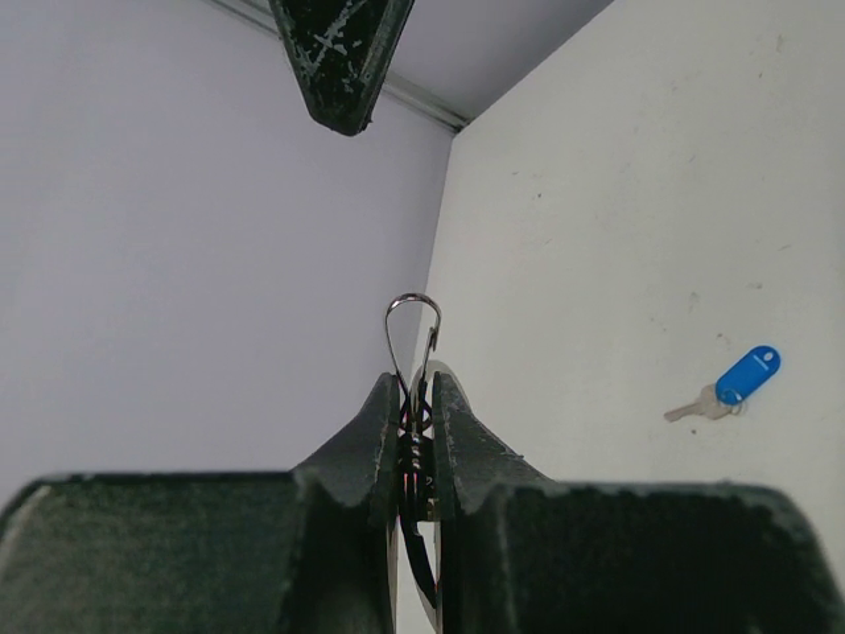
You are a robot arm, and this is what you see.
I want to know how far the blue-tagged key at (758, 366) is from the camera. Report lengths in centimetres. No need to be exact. I'd estimate 34 cm.
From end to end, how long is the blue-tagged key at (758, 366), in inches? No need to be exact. Best guess, 2 in.
